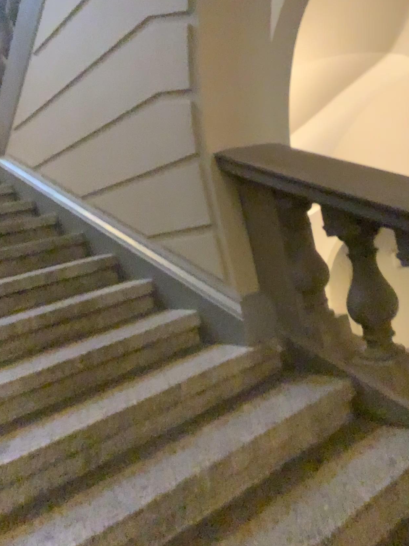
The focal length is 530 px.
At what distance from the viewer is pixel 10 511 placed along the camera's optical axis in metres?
1.52

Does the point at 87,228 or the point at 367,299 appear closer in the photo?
the point at 367,299

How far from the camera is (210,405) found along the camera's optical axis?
197 cm

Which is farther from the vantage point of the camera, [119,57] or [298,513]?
[119,57]

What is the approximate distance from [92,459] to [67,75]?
84.0 inches

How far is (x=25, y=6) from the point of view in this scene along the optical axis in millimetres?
3152

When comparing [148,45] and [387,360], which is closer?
[387,360]

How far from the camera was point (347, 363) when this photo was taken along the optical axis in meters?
1.96

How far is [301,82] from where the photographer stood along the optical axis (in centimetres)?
455

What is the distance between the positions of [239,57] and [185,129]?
369 mm

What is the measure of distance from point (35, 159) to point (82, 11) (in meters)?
1.19

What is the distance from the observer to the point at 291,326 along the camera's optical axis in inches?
85.3

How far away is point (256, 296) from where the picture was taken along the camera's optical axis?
7.25 ft

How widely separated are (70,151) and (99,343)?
1472mm

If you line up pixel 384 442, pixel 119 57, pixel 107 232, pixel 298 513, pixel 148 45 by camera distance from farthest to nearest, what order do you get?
1. pixel 107 232
2. pixel 119 57
3. pixel 148 45
4. pixel 384 442
5. pixel 298 513

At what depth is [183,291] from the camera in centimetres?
244

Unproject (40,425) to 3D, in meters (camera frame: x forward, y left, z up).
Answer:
(1.79, 0.55, -0.51)

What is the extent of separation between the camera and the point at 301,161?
2.05 meters

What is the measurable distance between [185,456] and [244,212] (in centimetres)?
103

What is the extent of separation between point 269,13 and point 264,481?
183 centimetres

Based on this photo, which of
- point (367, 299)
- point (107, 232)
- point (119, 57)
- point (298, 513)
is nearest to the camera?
point (298, 513)

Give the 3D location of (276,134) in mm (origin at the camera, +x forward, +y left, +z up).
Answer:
(2348, -325, 623)

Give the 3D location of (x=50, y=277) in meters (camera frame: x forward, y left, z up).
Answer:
(2.68, 0.78, -0.02)
